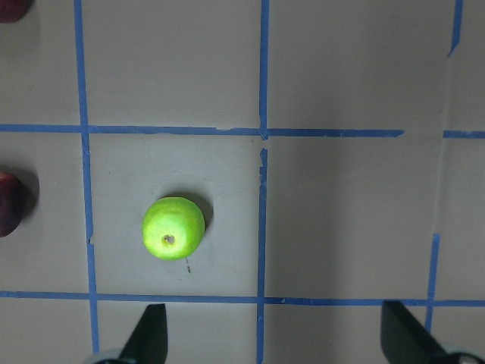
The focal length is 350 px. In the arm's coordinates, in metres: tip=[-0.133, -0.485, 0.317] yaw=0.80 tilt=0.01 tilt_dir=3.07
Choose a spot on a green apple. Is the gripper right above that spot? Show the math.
Green apple: at (172, 225)
Spot straight below the gripper: (257, 201)
Gap right in the image ≈ -0.103 m
Gap up in the image ≈ -0.018 m
Image right, in the arm's axes = (cos(yaw), sin(yaw)) = (cos(0.80), sin(0.80)) = (0.697, 0.717)
Image up, in the arm's axes = (-sin(yaw), cos(yaw)) = (-0.717, 0.697)
Move = gap right × image right + gap up × image up = -0.103 × (0.697, 0.717) + (-0.018) × (-0.717, 0.697) = (-0.059, -0.086) m
Goal = tip + move = (-0.133, -0.485) + (-0.059, -0.086) = (-0.192, -0.571) m
Length of the move = √((-0.059)² + (-0.086)²) = 0.104 m
Lined up (within 0.02 m)? 0.104 ≥ 0.02, so no
